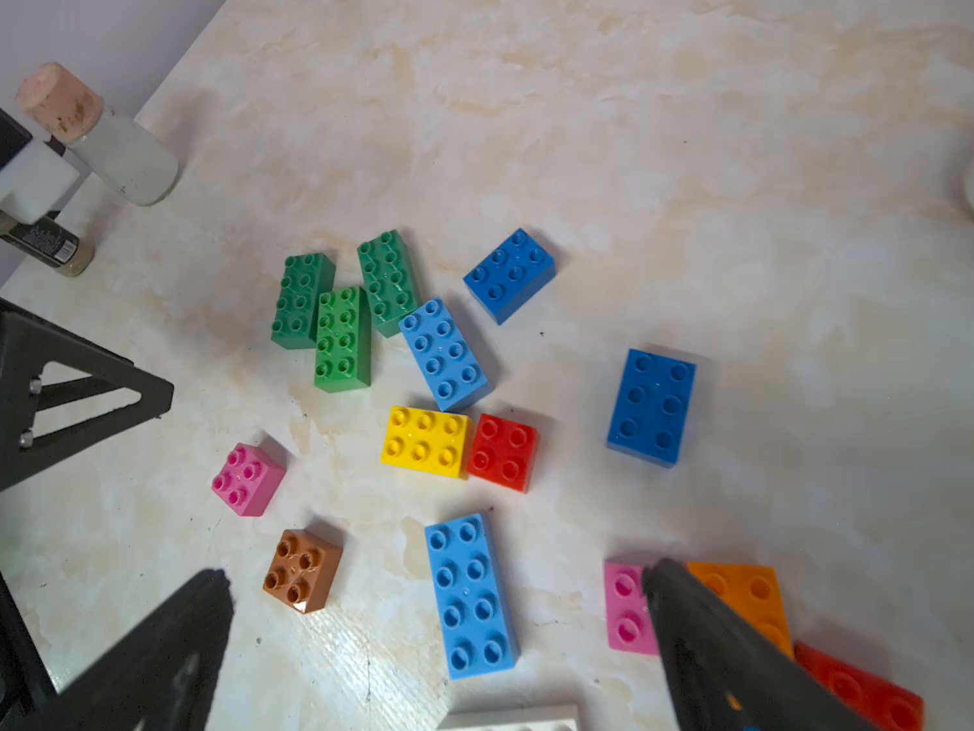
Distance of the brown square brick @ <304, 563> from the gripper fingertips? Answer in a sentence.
Measured at the fingertips, my distance to the brown square brick @ <304, 563> is 18.1 cm.
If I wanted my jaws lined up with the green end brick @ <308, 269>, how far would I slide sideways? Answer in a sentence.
Relative to the jaws, the side-to-side position of the green end brick @ <308, 269> is 10.2 cm to the left.
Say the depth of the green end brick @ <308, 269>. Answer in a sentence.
As far as I can tell, the green end brick @ <308, 269> is 32.9 cm from the camera.
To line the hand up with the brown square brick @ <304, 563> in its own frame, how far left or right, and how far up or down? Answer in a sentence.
The sideways and vertical offset from the gripper's axis to the brown square brick @ <304, 563> is 7.8 cm to the left and 12.4 cm down.
